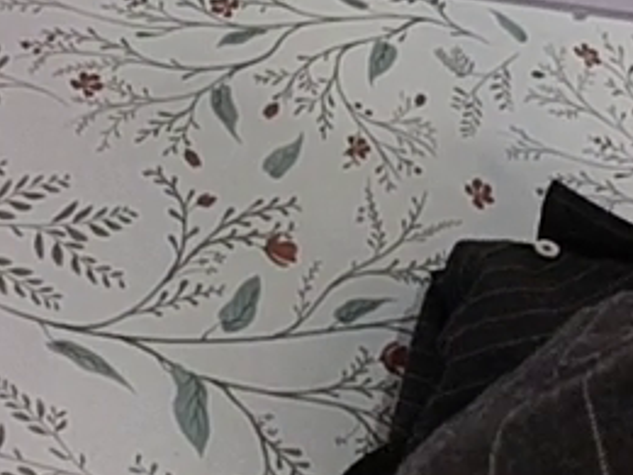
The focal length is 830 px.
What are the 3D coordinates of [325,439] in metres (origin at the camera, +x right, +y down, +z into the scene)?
(0.003, 0.090, 0.362)

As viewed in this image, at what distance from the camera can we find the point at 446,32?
0.483 metres

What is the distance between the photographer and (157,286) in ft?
1.218

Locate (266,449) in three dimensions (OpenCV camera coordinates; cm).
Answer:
(-2.2, 9.2, 35.4)

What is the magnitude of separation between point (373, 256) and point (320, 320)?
4.4 centimetres

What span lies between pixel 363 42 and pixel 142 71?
129 millimetres

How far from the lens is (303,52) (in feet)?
1.465

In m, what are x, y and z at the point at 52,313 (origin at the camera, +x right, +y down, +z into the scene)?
(-0.115, 0.035, 0.352)

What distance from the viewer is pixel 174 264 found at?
37.8 cm

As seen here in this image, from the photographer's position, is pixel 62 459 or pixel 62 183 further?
pixel 62 183

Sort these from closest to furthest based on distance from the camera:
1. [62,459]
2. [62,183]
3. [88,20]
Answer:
[62,459] < [62,183] < [88,20]

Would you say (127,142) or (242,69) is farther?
(242,69)

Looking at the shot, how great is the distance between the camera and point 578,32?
1.693ft

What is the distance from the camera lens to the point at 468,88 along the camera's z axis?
1.539ft

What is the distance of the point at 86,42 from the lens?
411 mm

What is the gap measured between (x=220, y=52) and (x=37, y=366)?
19.1 centimetres

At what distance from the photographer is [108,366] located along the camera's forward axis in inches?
13.79

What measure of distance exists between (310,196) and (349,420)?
4.43 inches

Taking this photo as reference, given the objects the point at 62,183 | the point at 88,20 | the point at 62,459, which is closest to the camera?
the point at 62,459

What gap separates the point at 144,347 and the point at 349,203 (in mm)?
126

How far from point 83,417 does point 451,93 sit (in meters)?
0.267

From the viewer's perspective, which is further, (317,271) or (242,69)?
(242,69)

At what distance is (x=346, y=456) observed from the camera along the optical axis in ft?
1.187
